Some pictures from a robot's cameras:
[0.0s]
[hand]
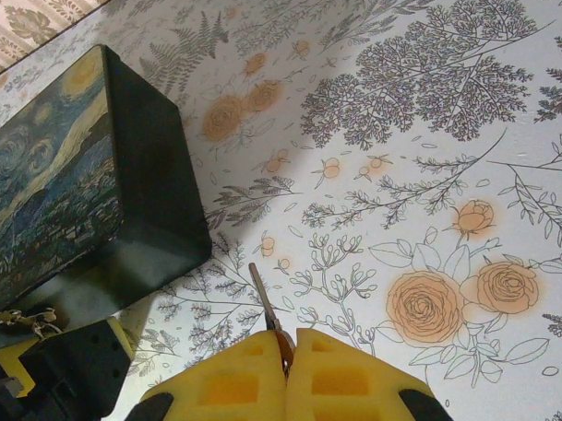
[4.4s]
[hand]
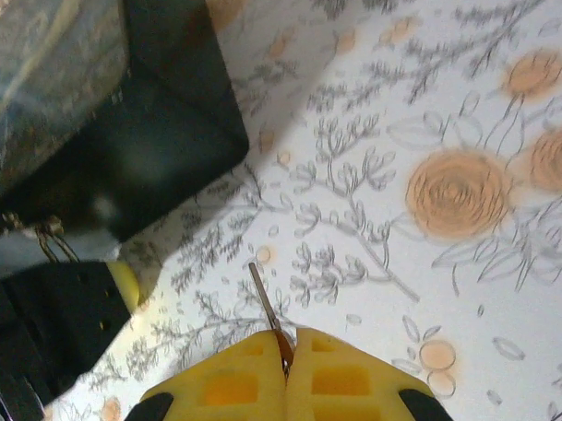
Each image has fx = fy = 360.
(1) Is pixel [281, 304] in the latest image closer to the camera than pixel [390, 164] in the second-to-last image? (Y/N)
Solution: Y.
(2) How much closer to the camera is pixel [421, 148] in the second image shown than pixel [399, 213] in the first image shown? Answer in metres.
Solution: 0.056
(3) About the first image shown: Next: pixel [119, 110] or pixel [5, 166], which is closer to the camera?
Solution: pixel [119, 110]
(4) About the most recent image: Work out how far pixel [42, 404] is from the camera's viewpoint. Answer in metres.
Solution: 0.158
